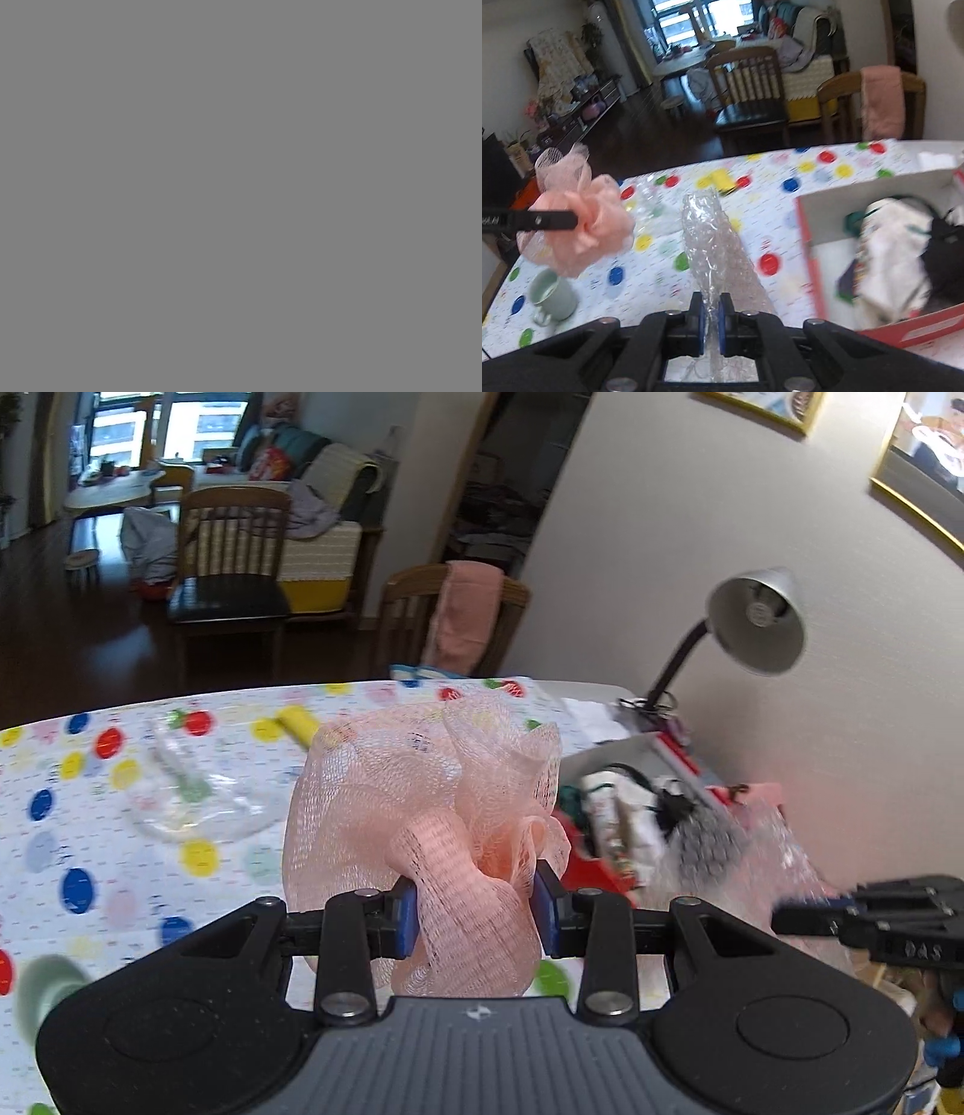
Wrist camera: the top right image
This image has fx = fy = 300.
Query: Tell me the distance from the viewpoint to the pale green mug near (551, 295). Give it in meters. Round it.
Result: The camera is 0.43 meters from the pale green mug near (551, 295).
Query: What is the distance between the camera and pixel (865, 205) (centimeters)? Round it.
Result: Pixel (865, 205) sits about 41 centimeters away.
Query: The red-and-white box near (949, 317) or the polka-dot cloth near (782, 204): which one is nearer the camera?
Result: The red-and-white box is nearer.
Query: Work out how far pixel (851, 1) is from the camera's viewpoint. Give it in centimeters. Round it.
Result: It's about 152 centimeters away.
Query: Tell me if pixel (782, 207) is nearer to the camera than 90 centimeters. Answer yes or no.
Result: Yes.
